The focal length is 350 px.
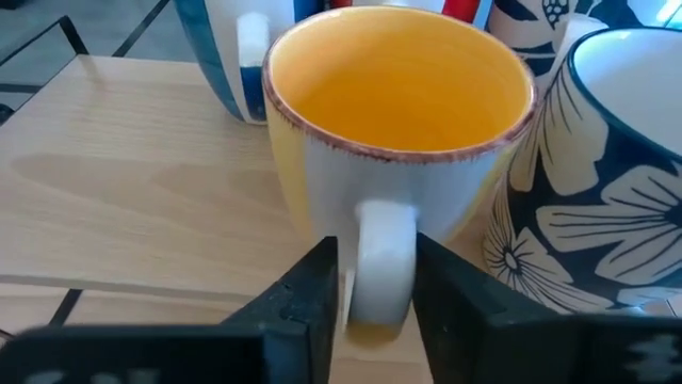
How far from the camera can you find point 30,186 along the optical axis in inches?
7.96

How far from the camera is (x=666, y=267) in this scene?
0.360ft

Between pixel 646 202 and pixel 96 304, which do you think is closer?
pixel 646 202

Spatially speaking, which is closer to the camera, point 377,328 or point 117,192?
point 377,328

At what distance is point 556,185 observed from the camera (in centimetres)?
12.0

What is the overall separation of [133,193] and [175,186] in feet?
0.076

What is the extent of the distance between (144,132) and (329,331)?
0.214 meters

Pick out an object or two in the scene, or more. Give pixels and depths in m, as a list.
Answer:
- white printed mug (597, 182): 0.107 m

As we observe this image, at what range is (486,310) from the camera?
0.062m

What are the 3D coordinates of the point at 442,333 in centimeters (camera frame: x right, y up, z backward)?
(2.3, -3.2, -7.8)

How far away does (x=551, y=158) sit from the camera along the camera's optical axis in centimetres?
11.9

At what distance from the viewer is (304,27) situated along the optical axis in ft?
0.412

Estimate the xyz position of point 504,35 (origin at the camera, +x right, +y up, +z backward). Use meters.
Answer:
(0.083, 0.081, -0.176)

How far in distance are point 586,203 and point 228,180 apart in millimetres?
176

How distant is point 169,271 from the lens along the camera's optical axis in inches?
6.67

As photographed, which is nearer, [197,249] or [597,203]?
[597,203]

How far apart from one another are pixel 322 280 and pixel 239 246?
11.6 cm

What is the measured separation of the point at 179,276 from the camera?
168mm
